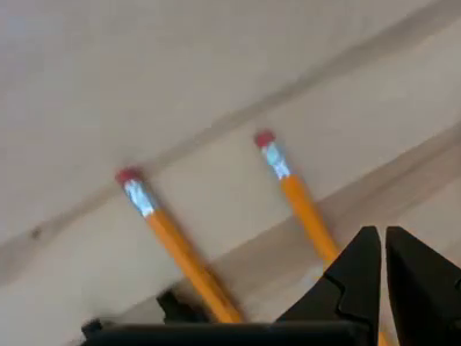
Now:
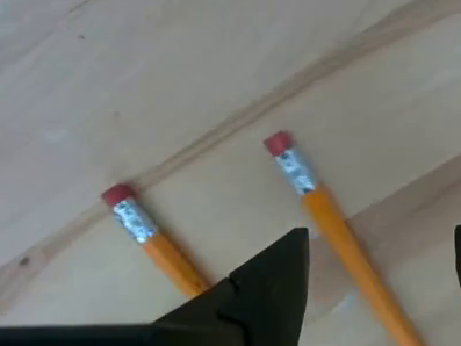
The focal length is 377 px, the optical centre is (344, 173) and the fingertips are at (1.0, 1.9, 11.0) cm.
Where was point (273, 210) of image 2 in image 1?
[256, 194]
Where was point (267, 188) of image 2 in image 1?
[250, 177]
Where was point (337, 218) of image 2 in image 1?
[308, 201]
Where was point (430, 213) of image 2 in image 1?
[381, 198]
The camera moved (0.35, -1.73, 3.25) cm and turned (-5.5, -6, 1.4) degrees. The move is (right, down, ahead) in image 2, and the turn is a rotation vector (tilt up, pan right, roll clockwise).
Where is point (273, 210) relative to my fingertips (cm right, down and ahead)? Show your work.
In image 1: (256, 194)
Lens distortion: small
Without the rotation = (256, 194) rotated by (5.5, 6, -1.4) degrees = (297, 159)
Parallax in y = 159 - 210 = -51 px
Pixels from centre = 159 - 173 = -14 px
Depth = (focal length * move down - pixels from centre * move ahead) / parallax = (377 * (-1.73) - (-14) * 3.25) / (-51) = (-652.21 - (-45.5)) / (-51) = -606.71 / (-51) = 11.9 cm
Right of the camera = (x - centre x) * depth / focal length = (273 - 344) * 11.9 / 377 = -2.2 cm
Down from the camera = (y - centre y) * depth / focal length = (210 - 173) * 11.9 / 377 = 1.2 cm
From the fingertips = (right, down, depth) - fingertips = (-2.2, 1.2, 11.9) - (1.0, 1.9, 11.0) = (-3.2, -0.7, 0.9) cm
Would closing now pinch that exact spot? maybe
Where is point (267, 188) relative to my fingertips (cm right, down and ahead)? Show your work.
In image 1: (250, 177)
Lens distortion: small
Without the rotation = (250, 177) rotated by (5.5, 6, -1.4) degrees = (290, 143)
Parallax in y = 143 - 188 = -45 px
Pixels from centre = 143 - 173 = -30 px
Depth = (focal length * move down - pixels from centre * move ahead) / parallax = (377 * (-1.73) - (-30) * 3.25) / (-45) = (-652.21 - (-97.5)) / (-45) = -554.71 / (-45) = 12.3 cm
Right of the camera = (x - centre x) * depth / focal length = (267 - 344) * 12.3 / 377 = -2.5 cm
Down from the camera = (y - centre y) * depth / focal length = (188 - 173) * 12.3 / 377 = 0.5 cm
From the fingertips = (right, down, depth) - fingertips = (-2.5, 0.5, 12.3) - (1.0, 1.9, 11.0) = (-3.5, -1.4, 1.3) cm
Would closing now pinch that exact spot? no
